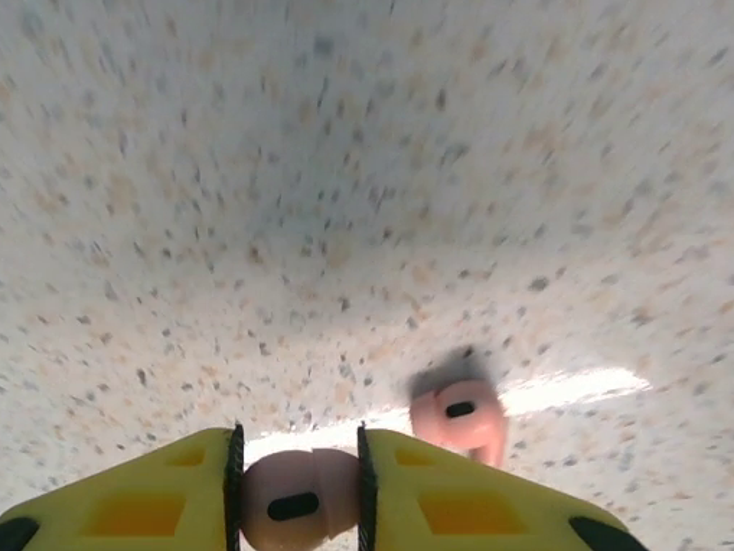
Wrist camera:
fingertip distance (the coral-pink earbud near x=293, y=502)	0.5 in
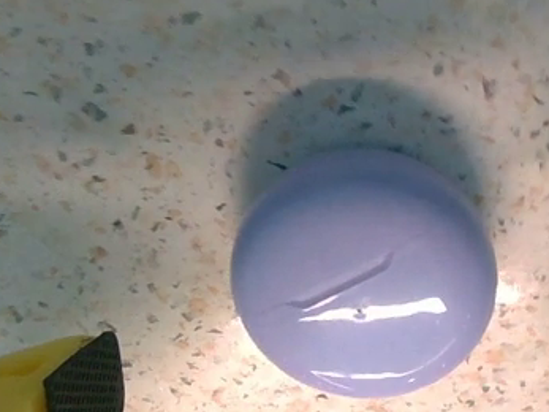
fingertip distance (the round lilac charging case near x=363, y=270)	0.7 in
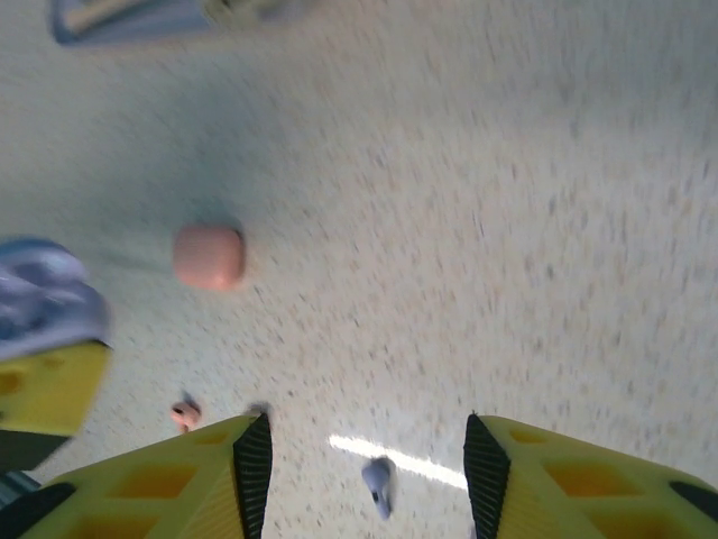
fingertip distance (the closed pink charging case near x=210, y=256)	9.3 in
